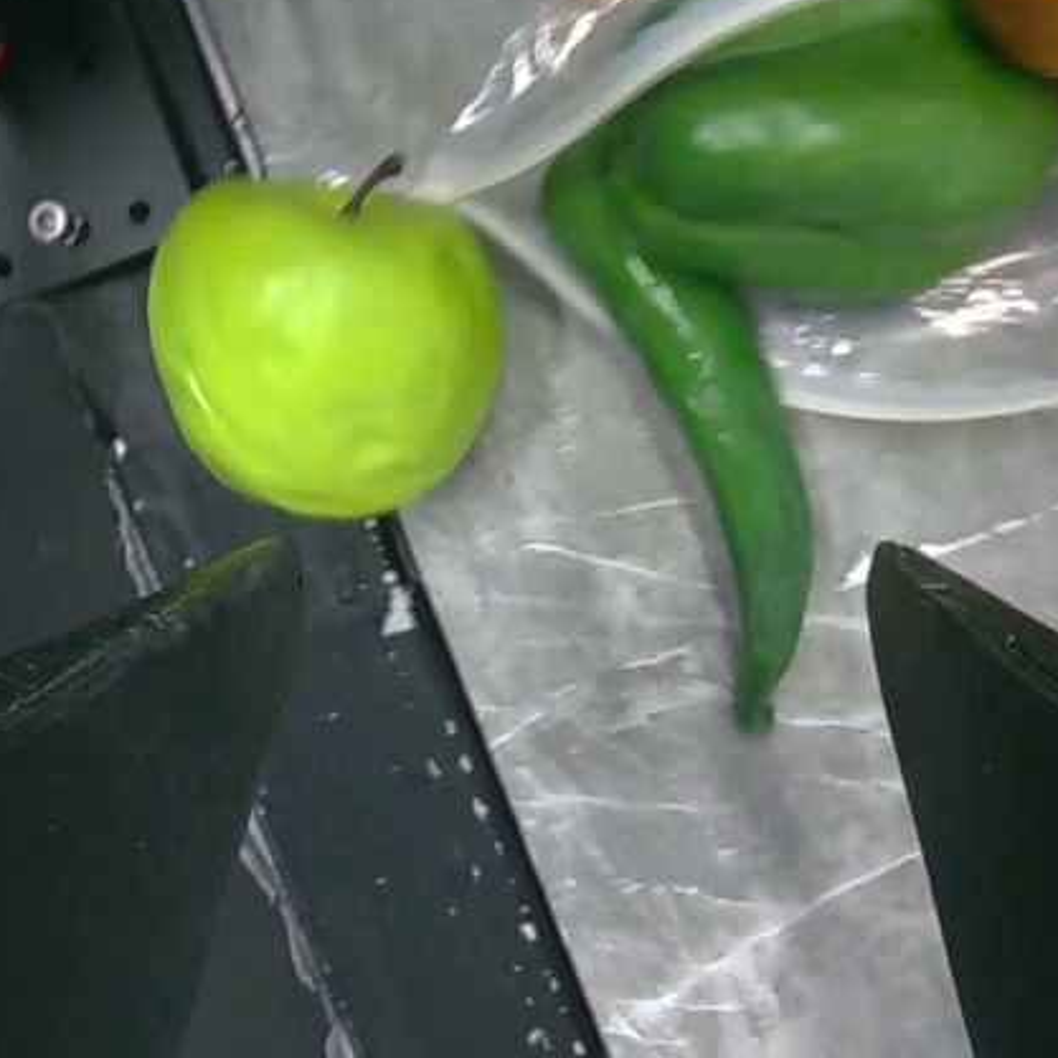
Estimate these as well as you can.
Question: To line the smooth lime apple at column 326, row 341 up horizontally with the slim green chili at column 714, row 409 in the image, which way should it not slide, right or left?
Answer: left

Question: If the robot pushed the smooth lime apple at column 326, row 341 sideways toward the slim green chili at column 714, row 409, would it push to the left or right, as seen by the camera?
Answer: right

